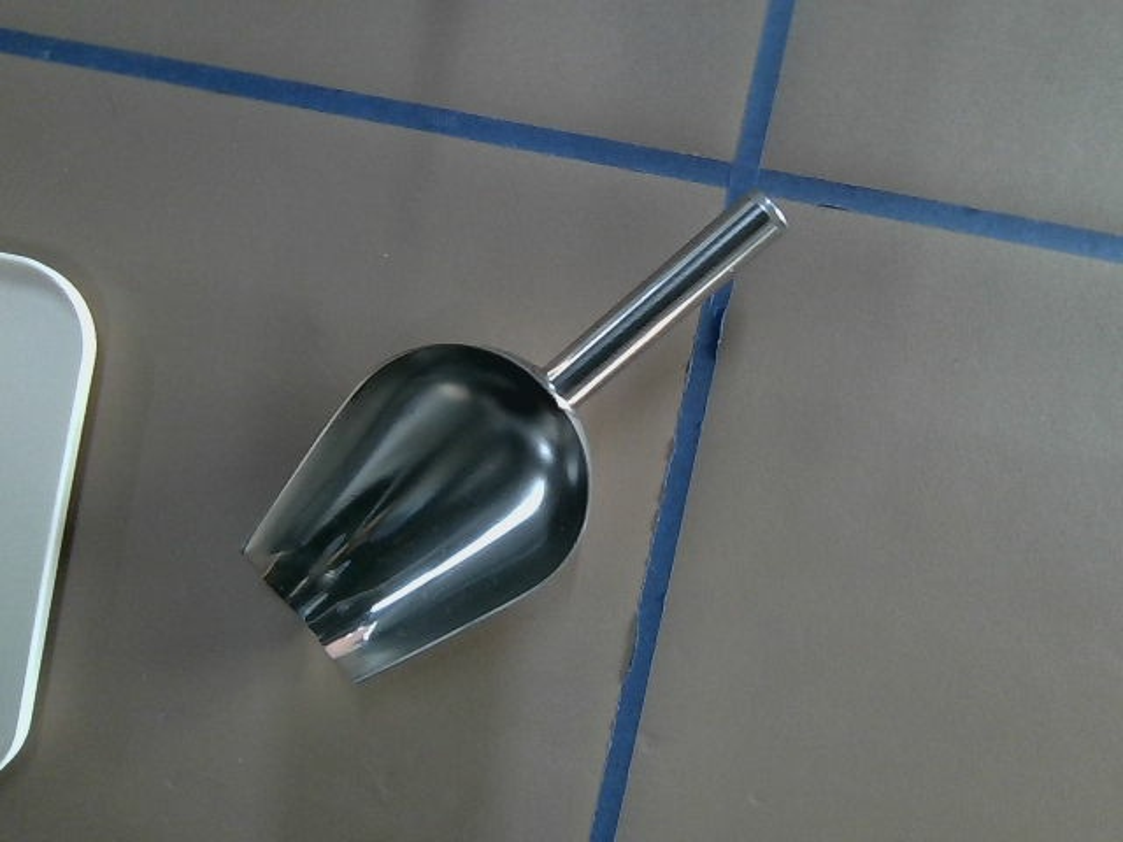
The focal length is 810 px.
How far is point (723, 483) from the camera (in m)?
0.325
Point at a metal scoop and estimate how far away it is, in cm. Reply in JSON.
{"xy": [439, 502], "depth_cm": 30.1}
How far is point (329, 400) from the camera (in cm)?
33.3
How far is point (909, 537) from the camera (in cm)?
32.2
